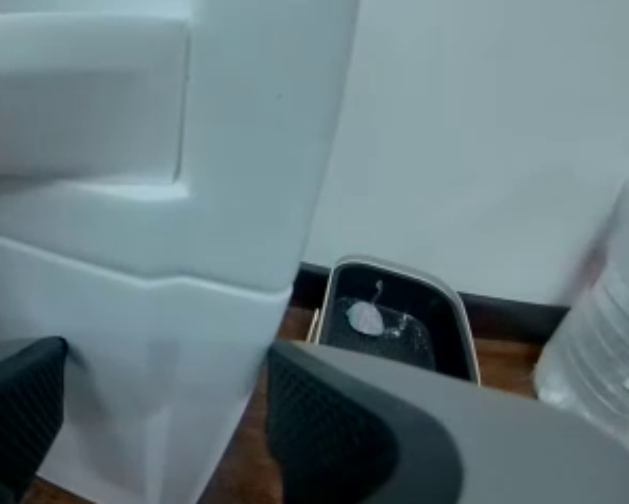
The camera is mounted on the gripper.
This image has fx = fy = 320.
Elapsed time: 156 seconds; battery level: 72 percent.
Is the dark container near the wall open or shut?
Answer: It is open.
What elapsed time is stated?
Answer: The stated elapsed time is 156 seconds.
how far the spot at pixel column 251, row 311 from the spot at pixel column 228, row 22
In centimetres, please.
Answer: 5.9 centimeters
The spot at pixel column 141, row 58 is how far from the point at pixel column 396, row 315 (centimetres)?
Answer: 45.4 centimeters
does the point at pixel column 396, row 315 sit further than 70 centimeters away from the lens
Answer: No
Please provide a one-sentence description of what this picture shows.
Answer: The picture shows a large white plastic object beside a pale wall, with a dark open container and a clear plastic item on a wooden-looking floor, and dark gripper fingers in the foreground.
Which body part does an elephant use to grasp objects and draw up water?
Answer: An elephant uses its trunk to grasp objects and draw up water.
